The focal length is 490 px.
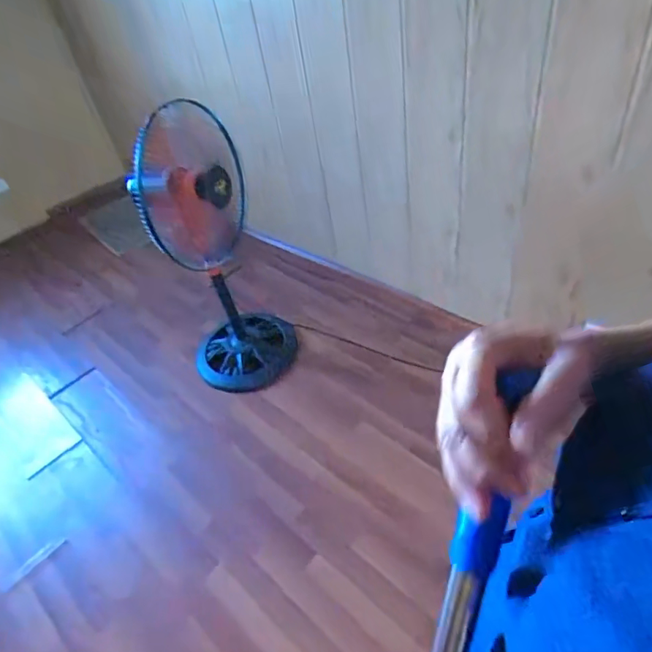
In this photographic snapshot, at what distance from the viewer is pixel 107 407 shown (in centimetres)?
169.4

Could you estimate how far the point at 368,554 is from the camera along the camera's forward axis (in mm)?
1223

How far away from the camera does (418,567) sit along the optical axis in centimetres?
118.4

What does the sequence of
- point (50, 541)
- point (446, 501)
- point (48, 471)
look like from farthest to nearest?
point (48, 471), point (50, 541), point (446, 501)

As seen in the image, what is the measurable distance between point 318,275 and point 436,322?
0.549 m

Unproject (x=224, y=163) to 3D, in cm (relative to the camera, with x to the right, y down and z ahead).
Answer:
(-30.9, -49.3, 148.9)

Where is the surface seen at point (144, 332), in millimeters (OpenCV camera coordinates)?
(-705, 24, 1907)

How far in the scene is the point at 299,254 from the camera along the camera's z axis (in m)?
2.187

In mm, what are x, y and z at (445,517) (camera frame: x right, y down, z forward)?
(301, 482, 1240)

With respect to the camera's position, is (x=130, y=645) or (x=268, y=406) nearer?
(x=130, y=645)

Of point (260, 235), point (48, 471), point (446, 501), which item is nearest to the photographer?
point (446, 501)

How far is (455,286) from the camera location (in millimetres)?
1994

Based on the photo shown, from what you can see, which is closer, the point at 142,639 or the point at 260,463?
the point at 142,639

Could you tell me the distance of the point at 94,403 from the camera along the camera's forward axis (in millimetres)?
1737

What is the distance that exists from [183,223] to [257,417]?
0.661m

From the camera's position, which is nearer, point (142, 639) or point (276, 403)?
point (142, 639)

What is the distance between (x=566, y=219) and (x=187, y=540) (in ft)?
4.804

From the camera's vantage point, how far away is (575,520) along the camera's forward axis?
0.830 feet

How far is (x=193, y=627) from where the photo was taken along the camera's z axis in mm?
1301

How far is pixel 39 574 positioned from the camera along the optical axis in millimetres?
1367

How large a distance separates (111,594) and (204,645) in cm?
29.0

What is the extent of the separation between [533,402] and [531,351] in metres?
0.043

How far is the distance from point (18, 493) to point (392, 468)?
1194 mm
